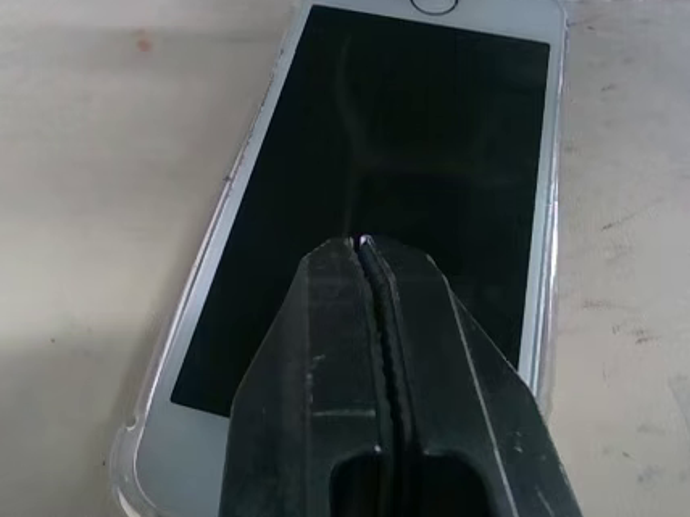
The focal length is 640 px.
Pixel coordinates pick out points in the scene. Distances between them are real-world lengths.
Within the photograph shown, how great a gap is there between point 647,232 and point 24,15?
5.83 inches

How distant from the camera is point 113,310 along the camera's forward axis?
11.0 centimetres

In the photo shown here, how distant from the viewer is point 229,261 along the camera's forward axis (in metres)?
0.109

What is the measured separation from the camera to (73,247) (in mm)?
116

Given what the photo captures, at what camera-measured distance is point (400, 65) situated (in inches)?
5.19

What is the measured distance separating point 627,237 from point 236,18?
10.0 cm

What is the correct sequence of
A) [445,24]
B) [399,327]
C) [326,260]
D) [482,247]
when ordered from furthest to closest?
1. [445,24]
2. [482,247]
3. [326,260]
4. [399,327]

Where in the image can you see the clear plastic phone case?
(133, 466)

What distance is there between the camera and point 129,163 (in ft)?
0.416

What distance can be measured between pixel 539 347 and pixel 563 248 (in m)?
0.024

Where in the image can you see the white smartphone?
(415, 152)

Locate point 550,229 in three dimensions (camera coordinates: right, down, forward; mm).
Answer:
(37, -5, 117)

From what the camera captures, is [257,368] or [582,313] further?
[582,313]

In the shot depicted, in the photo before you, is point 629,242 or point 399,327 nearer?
point 399,327

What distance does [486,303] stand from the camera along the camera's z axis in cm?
10.7

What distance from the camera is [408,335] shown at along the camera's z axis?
0.068 m

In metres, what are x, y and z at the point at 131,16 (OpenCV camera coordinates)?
(-0.052, -0.059, 0.150)

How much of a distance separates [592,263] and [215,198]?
0.072 m

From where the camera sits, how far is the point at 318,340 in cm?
6.9
